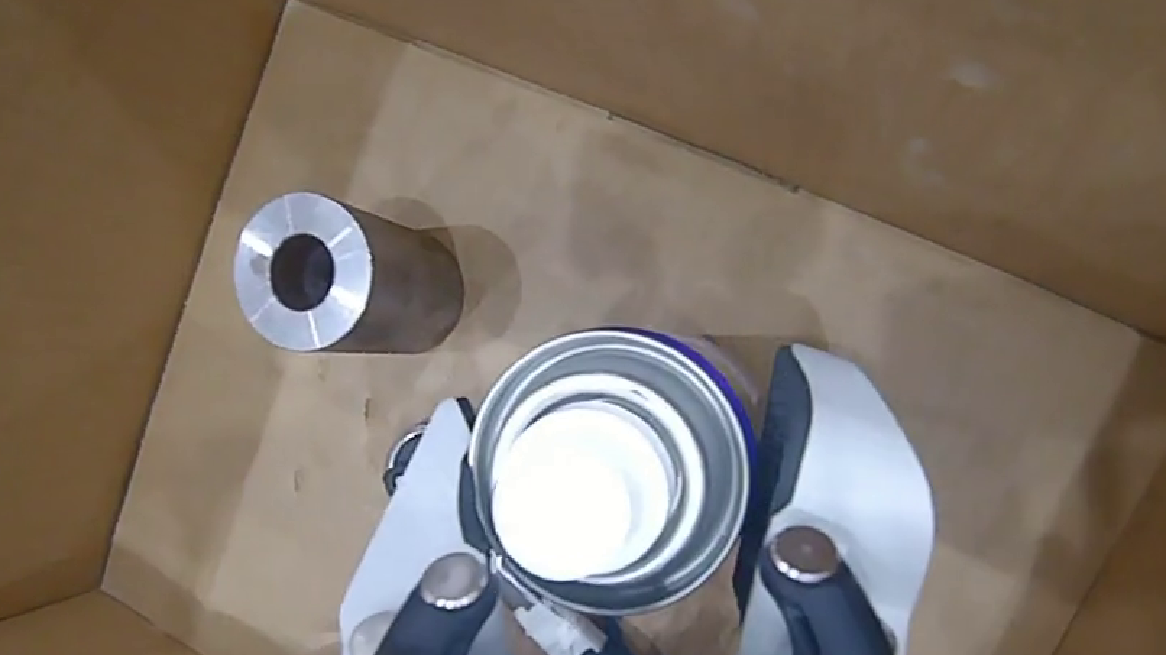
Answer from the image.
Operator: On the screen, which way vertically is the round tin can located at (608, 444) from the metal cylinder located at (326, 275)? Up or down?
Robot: down
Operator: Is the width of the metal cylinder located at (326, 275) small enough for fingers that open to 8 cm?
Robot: yep
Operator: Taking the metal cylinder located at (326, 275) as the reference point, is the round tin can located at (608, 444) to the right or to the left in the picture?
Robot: right
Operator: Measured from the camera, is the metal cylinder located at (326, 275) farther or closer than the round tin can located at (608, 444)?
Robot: farther
